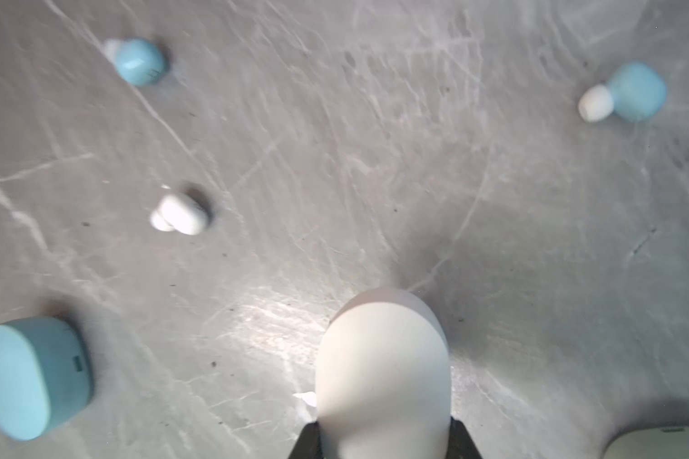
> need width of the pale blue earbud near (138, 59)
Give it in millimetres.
21 millimetres
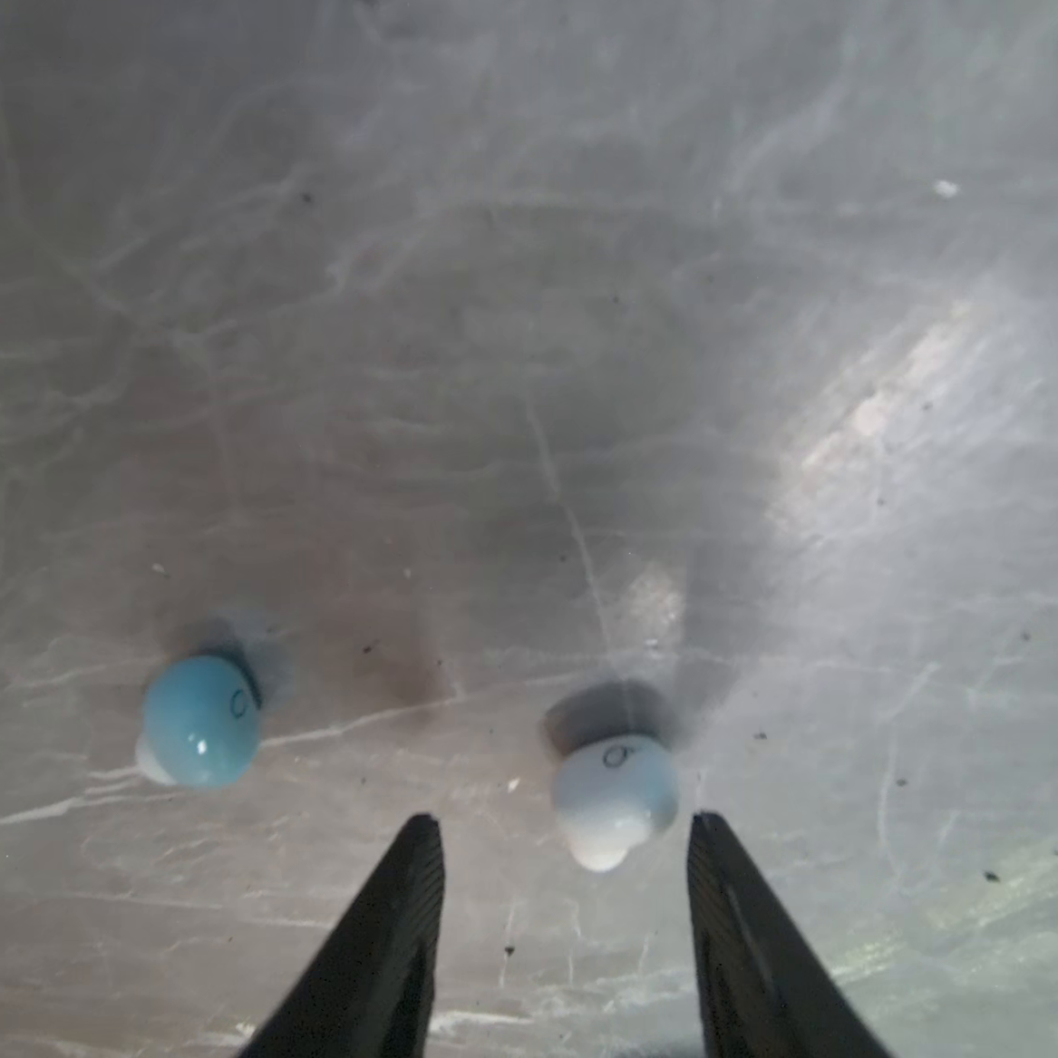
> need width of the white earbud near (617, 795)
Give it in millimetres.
20 millimetres
